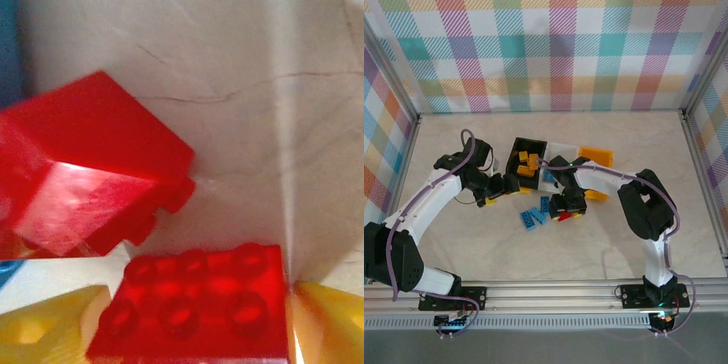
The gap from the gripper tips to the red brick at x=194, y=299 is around 2 cm.
